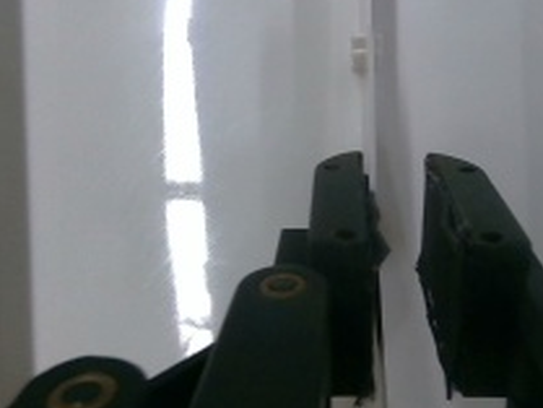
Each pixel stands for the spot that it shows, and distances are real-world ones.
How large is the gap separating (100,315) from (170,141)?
0.192 ft

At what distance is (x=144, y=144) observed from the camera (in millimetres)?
183

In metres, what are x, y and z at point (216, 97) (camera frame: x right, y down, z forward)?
(-0.016, -0.033, 0.181)

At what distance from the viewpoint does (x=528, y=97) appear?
0.166m

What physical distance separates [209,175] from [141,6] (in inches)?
2.22

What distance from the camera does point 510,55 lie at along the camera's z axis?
0.549 ft

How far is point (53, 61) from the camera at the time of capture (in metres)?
0.186

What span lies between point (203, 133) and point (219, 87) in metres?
0.015

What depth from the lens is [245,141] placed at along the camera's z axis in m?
0.180

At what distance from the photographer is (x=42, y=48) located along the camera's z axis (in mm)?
186

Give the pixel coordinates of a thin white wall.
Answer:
[365,55]

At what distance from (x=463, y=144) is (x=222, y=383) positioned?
13.1 centimetres

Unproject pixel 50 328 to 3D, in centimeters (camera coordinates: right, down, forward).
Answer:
(-6.7, 3.9, 18.7)

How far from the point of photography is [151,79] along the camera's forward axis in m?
0.183

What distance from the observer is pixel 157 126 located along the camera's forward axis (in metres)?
0.183
